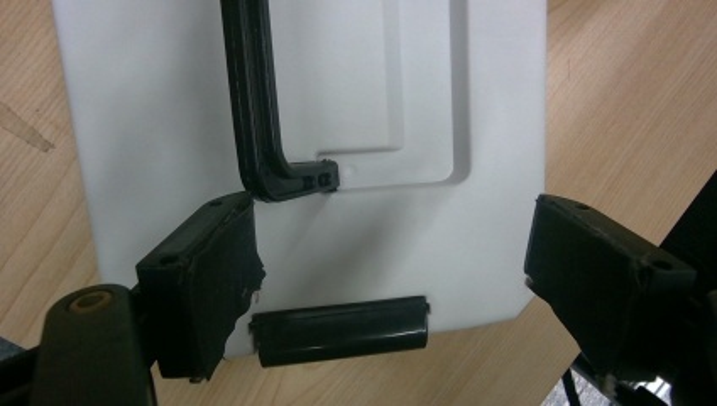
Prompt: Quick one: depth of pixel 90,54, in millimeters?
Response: approx. 123 millimeters

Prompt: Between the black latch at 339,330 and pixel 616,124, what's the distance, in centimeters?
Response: approx. 16 centimeters

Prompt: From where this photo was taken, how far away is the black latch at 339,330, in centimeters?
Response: approx. 14 centimeters

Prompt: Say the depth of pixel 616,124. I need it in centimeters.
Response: approx. 18 centimeters

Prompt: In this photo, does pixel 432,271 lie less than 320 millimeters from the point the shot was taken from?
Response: yes

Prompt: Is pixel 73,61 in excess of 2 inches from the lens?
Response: yes

